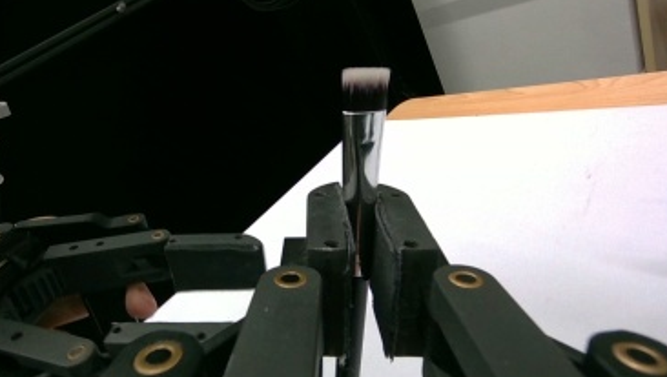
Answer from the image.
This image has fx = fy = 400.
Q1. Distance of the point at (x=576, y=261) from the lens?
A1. About 0.261 metres.

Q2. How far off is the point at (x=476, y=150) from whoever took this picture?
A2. Approximately 0.417 metres.

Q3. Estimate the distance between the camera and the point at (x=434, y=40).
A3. It's about 1.663 metres away.

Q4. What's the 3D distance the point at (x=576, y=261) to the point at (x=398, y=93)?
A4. That's roughly 1.440 metres.

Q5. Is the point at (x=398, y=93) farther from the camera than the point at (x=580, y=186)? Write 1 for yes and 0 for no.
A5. 1

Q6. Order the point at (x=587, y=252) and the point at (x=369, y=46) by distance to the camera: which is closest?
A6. Pretty sure it's the point at (x=587, y=252).

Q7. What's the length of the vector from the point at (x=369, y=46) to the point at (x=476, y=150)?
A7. Straight line: 1.245 metres.

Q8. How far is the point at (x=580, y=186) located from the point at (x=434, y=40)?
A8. Estimated: 1.503 metres.

